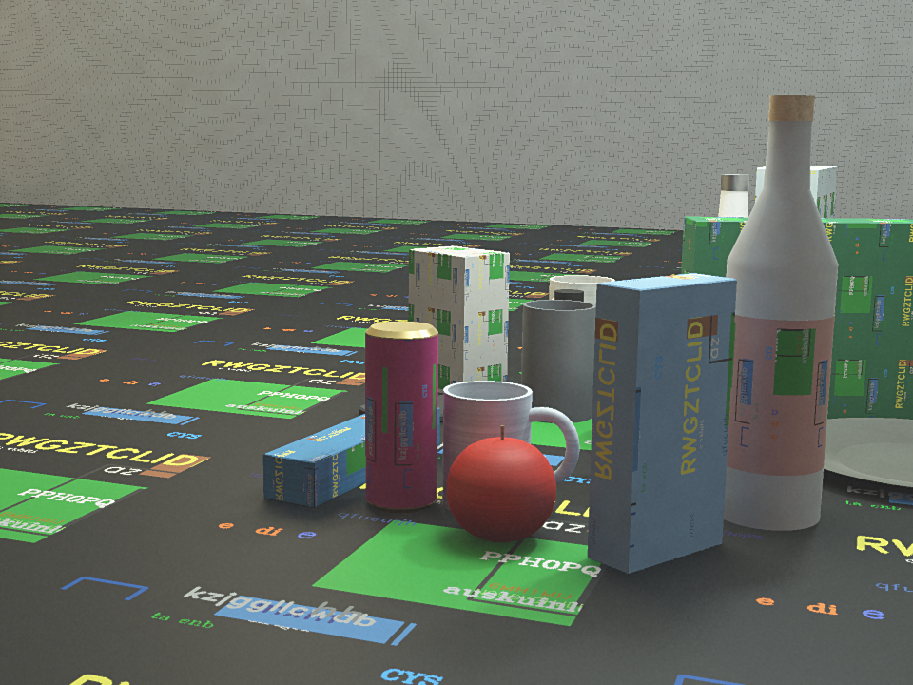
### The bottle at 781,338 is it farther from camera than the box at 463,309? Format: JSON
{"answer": false}

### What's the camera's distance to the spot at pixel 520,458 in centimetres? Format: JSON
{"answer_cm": 77.3}

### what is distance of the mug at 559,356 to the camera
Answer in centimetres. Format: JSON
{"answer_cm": 110.6}

